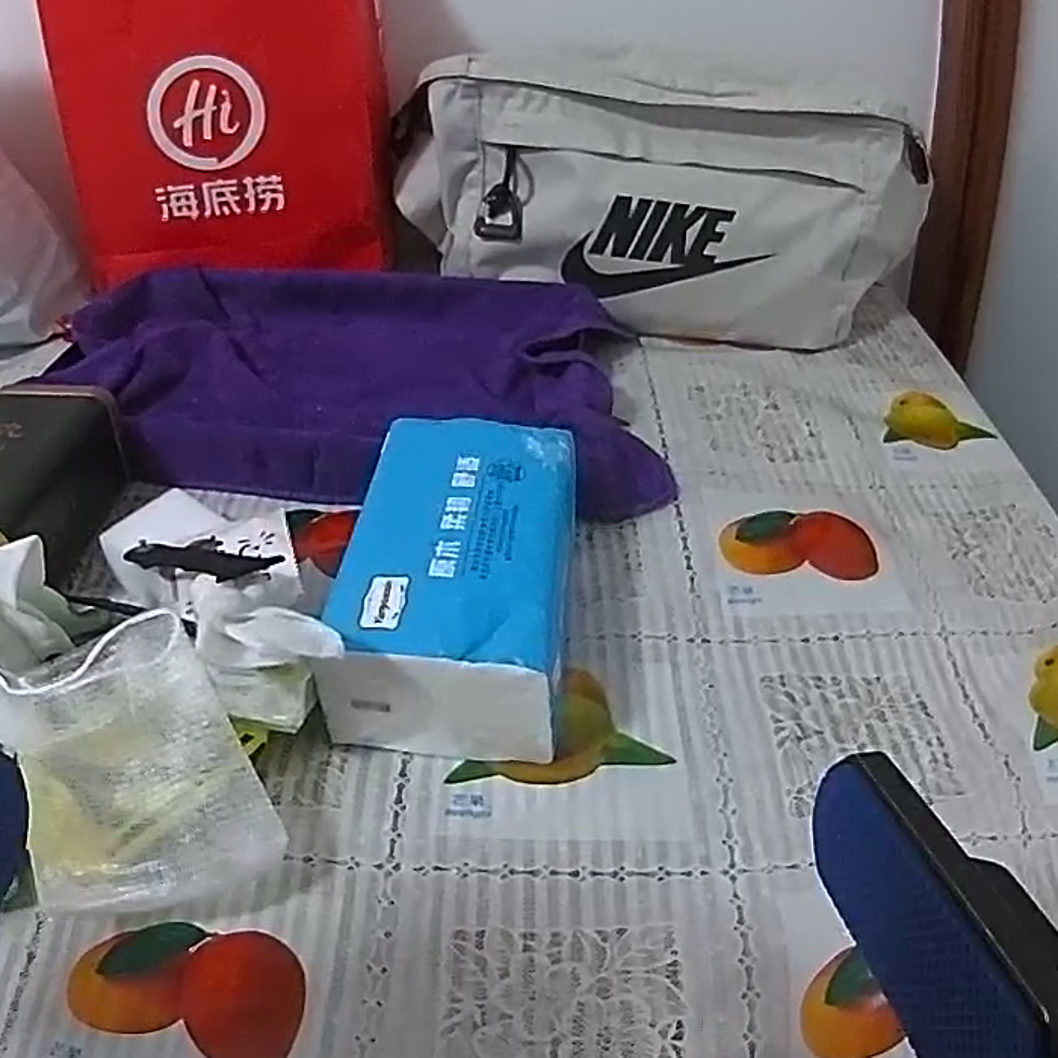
**Question:** gripper aperture needed for the blue tissue pack?
**Answer:** Somewhere near 8.8 cm.

**Question:** Please tell me the depth of the red paper bag located at <221, 76> as seen from the camera.
**Answer:** Estimated at 58.6 cm.

**Question:** Estimate depth: the blue tissue pack.
**Answer:** Estimated at 34.3 cm.

**Question:** Please give distance of the purple towel located at <263, 383> from the dark box located at <37, 464>.
**Answer:** It's about 18.4 cm.

**Question:** In terms of distance to the camera, which is greater: the dark box or the purple towel?
**Answer:** It would be the purple towel.

**Question:** What is the depth value of the grey Nike bag located at <708, 198>?
**Answer:** 57.0 cm, roughly.

**Question:** What is the true 3D distance from the blue tissue pack located at <448, 602> to the red paper bag located at <221, 76>?
**Answer:** Around 43.2 cm.

